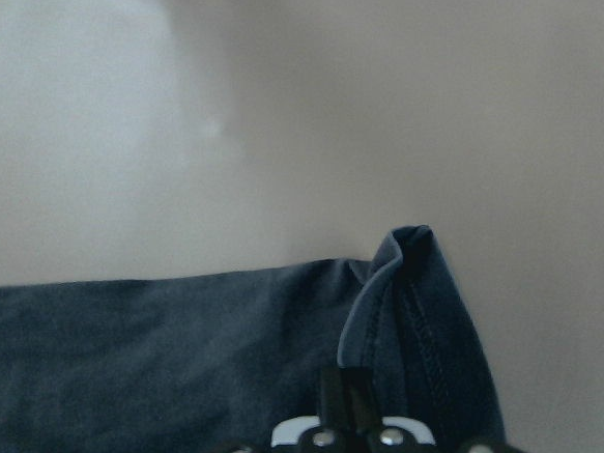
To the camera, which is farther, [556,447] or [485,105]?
[485,105]

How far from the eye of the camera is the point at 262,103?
10.93 inches

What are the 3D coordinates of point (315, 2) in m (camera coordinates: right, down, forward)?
(0.009, -0.155, 0.330)

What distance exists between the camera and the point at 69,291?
0.668 feet

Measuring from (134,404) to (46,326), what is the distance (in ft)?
0.169

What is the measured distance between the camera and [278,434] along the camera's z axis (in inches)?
4.54

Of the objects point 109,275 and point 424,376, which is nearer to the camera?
point 424,376

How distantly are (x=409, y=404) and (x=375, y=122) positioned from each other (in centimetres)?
16.2

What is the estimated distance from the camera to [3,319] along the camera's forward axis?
0.195 m

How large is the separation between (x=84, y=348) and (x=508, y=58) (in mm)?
308

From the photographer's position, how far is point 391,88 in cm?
29.8

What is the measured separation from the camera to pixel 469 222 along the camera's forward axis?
0.804ft

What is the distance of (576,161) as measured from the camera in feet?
0.912

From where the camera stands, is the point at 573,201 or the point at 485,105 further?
the point at 485,105

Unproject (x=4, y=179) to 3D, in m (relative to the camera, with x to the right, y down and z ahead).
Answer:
(-0.141, -0.022, 0.228)

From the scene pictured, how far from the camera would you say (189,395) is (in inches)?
7.11

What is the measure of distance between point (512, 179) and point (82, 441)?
0.240 metres

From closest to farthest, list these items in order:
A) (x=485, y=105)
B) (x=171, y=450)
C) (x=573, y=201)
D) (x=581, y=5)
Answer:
(x=171, y=450)
(x=573, y=201)
(x=485, y=105)
(x=581, y=5)

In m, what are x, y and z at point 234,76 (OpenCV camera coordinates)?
(-0.040, -0.090, 0.287)

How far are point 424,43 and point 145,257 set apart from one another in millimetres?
233

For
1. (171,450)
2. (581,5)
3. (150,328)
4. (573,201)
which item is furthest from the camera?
(581,5)

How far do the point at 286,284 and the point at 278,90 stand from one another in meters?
0.132

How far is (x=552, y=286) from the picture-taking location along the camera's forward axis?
8.98 inches
